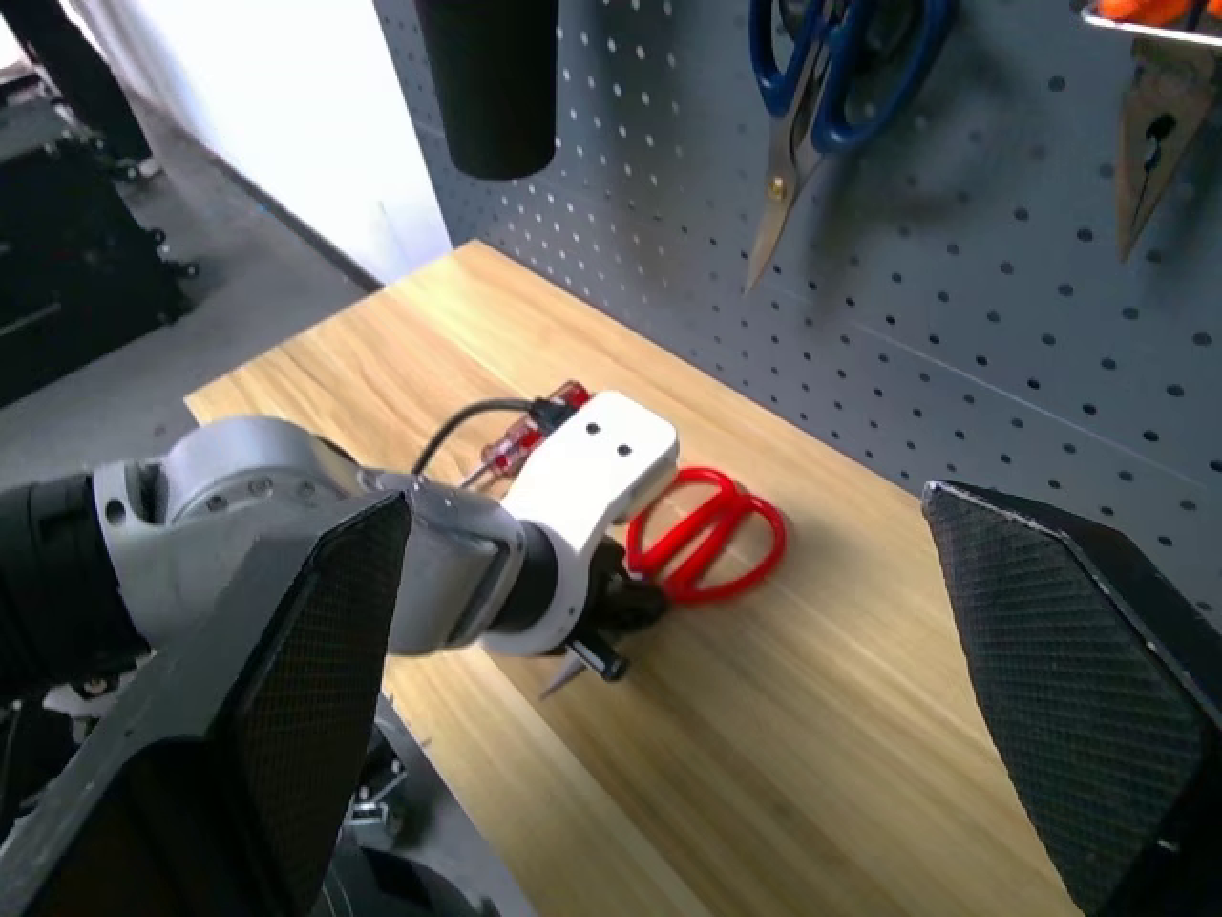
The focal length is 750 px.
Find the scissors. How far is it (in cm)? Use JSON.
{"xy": [722, 514], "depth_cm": 44.1}
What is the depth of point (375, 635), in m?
0.09
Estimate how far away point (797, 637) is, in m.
0.38
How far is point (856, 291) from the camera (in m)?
0.38
